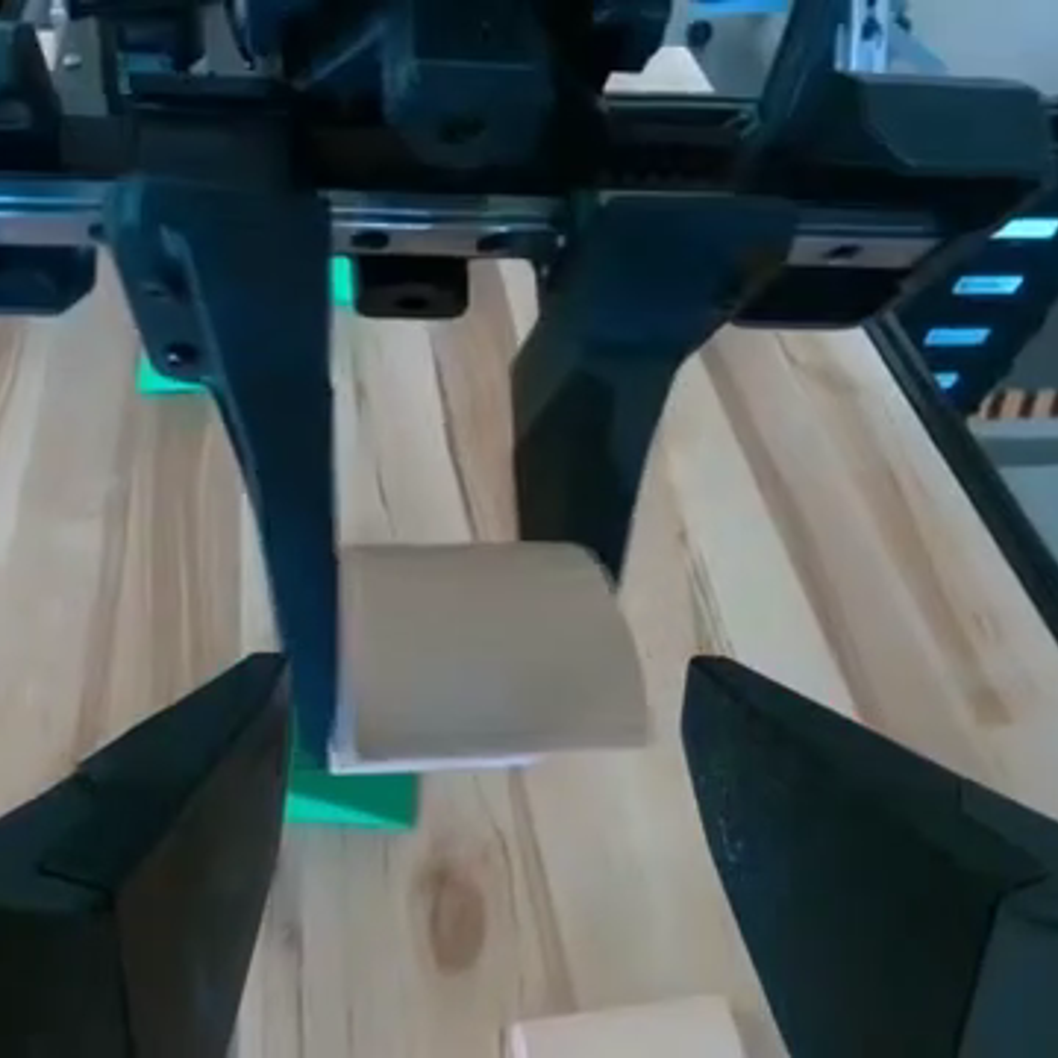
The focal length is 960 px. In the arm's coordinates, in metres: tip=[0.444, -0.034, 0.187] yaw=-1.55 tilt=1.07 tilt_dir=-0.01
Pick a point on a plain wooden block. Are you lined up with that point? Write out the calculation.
Plain wooden block: pixel (492, 680)
Where the gripper would land, going straight down: (495, 747)
Offset right in the image ≈ -0.001 m
Offset up in the image ≈ 0.007 m
Image right, in the arm's axes = (cos(yaw), sin(yaw)) = (cos(-1.55), sin(-1.55)) = (0.021, -1.000)
Image up, in the arm's axes = (-sin(yaw), cos(yaw)) = (1.000, 0.021)
Move = offset right × image right + offset up × image up = -0.001 × (0.021, -1.000) + 0.007 × (1.000, 0.021) = (0.007, 0.001) m
Goal = tip + move = (0.444, -0.034) + (0.007, 0.001) = (0.451, -0.033) m
Distance to move = √(0.007² + 0.001²) = 0.007 m
Lined up (within 0.02 m)? 0.007 < 0.02, so yes
